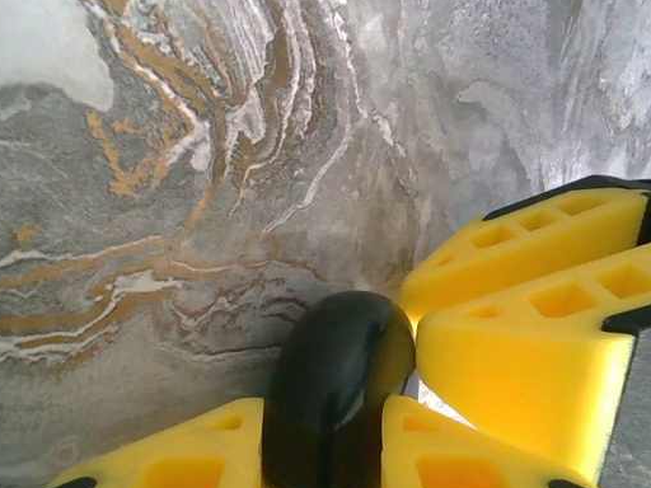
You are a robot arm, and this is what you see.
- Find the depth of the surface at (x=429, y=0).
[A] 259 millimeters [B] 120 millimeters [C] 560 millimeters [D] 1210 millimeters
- [B]
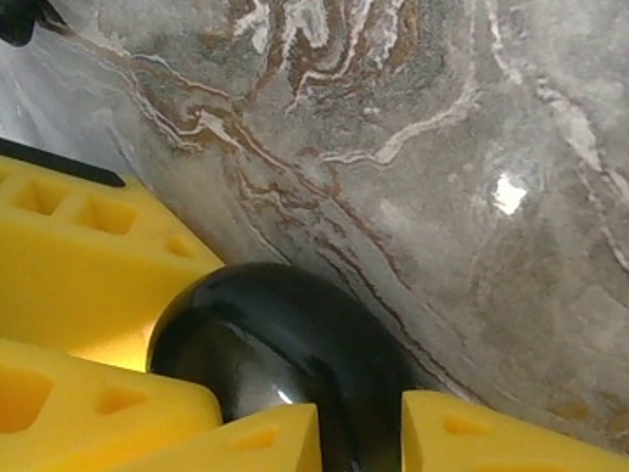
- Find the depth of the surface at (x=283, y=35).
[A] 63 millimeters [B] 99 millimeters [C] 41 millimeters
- [B]
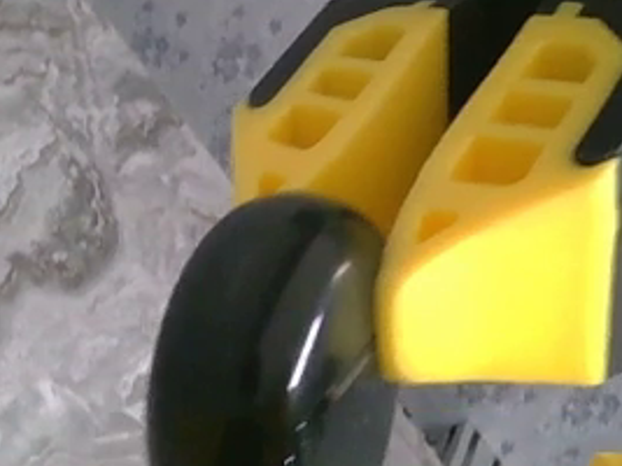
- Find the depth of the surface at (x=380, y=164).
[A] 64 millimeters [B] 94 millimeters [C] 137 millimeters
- [C]
